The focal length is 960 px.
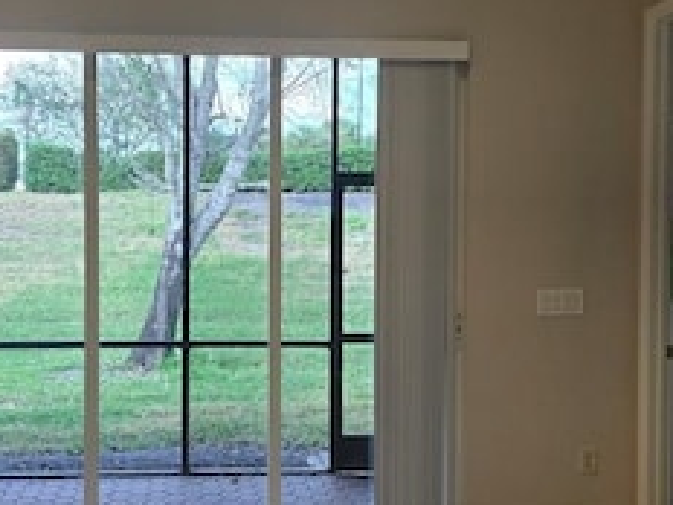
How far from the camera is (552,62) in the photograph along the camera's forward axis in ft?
13.5

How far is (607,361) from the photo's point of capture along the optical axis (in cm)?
422

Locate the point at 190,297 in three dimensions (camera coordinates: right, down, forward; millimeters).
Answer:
(-630, 192, 4067)

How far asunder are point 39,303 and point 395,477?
167cm

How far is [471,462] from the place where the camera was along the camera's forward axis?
4.15 meters

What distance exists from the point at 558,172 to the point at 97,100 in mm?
1952

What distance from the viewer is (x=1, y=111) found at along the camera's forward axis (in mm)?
3906

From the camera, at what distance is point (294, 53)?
3951 mm

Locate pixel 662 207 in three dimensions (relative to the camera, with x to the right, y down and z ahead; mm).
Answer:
(1340, -186, 4114)

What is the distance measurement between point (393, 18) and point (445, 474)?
1929 millimetres

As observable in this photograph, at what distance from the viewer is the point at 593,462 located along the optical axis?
4.22 m

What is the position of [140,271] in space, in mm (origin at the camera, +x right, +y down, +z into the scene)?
(-831, 79, 4007)

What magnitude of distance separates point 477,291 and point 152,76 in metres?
1.63

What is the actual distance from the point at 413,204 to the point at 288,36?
867 millimetres

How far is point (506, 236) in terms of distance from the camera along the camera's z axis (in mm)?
4124

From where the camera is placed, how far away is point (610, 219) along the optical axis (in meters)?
4.18

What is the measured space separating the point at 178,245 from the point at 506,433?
161cm

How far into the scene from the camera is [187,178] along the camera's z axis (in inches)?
158
